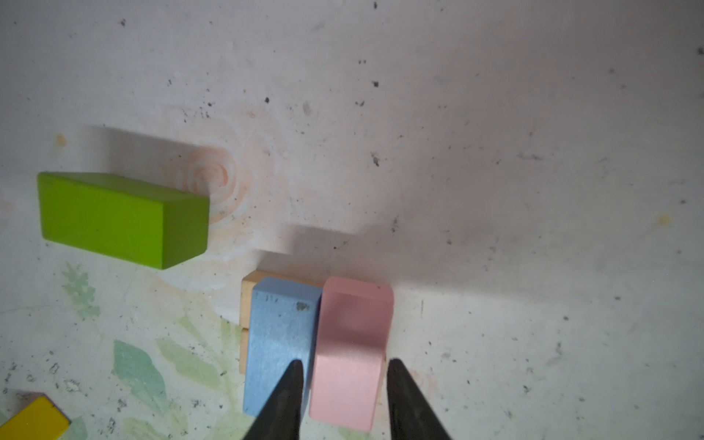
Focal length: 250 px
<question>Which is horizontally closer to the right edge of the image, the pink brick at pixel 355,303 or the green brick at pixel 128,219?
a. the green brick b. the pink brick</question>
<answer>b. the pink brick</answer>
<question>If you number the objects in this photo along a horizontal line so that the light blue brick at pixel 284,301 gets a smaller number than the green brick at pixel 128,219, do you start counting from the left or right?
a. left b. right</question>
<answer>b. right</answer>
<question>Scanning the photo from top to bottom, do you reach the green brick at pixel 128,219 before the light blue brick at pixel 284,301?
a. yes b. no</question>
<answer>a. yes</answer>
